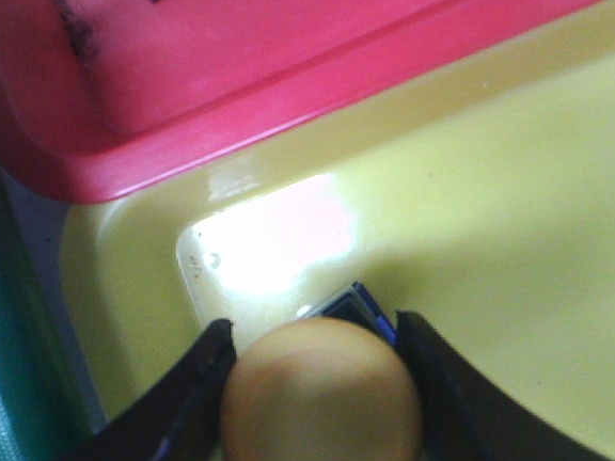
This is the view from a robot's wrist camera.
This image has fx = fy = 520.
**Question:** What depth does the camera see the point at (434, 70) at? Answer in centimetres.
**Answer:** That's 13.9 centimetres.

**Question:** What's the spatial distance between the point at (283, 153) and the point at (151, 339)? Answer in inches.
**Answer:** They're about 2.8 inches apart.

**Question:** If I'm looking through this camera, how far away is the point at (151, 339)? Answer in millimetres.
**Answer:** Maybe 165 millimetres.

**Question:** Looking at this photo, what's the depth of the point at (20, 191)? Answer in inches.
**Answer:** I'd say 5.9 inches.

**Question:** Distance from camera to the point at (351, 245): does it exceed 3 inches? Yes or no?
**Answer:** Yes

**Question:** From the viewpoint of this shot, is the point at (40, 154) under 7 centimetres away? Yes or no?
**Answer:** No

